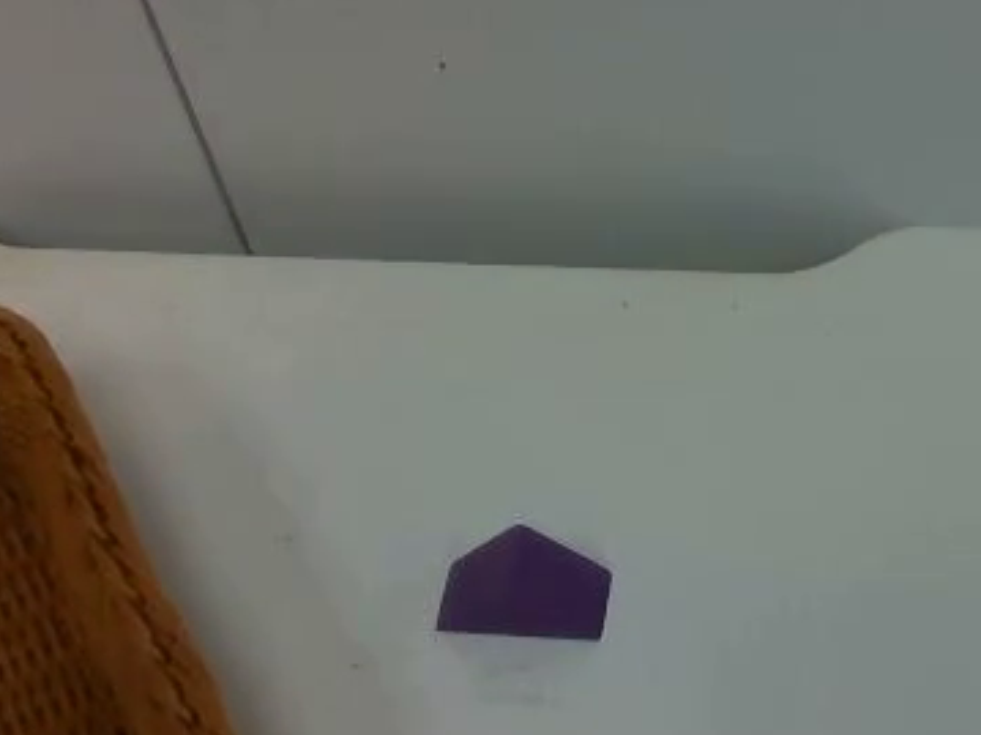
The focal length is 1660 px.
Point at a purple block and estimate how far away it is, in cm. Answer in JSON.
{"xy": [520, 586], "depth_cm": 59.8}
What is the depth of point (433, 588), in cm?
60.1
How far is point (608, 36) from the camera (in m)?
0.633
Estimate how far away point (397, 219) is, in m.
0.730
